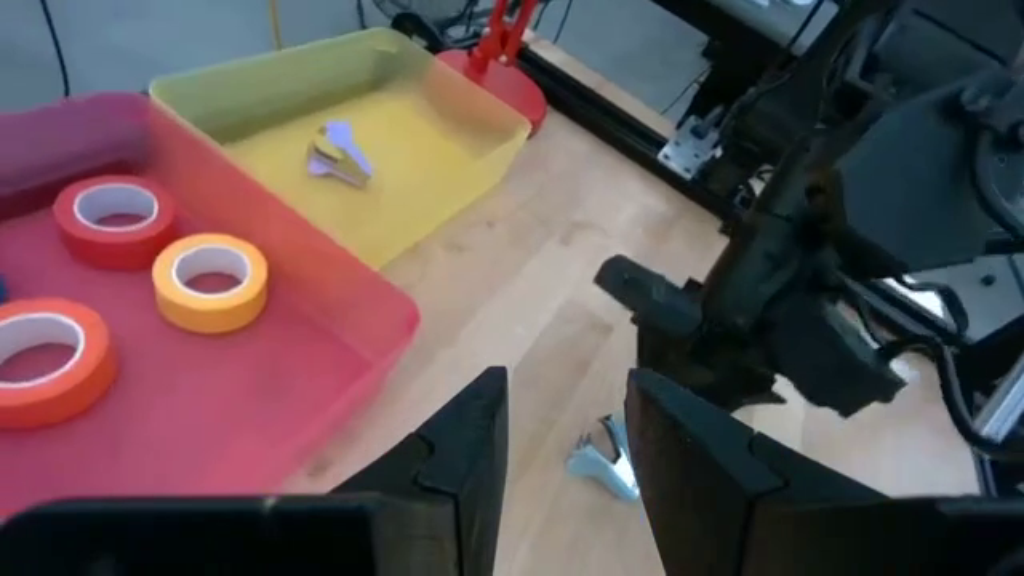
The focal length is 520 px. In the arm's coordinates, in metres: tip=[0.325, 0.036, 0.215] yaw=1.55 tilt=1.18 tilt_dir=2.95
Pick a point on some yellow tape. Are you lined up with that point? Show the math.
Yellow tape: pixel (218, 312)
Going straight down, the gripper lands: below the image
Error right in the image: about -0.123 m
Error up in the image: about 0.143 m
Image right, in the arm's axes = (cos(yaw), sin(yaw)) = (cos(1.55), sin(1.55)) = (0.021, 1.000)
Image up, in the arm's axes = (-sin(yaw), cos(yaw)) = (-1.000, 0.021)
Move = error right * image right + error up * image up = -0.123 * (0.021, 1.000) + 0.143 * (-1.000, 0.021) = (-0.146, -0.120) m
Target = tip + move = (0.325, 0.036) + (-0.146, -0.120) = (0.179, -0.084) m
Length of the move = sqrt((-0.146)^2 + (-0.120)^2) = 0.189 m
Lined up (within 0.02 m)? 0.189 >= 0.02, so no
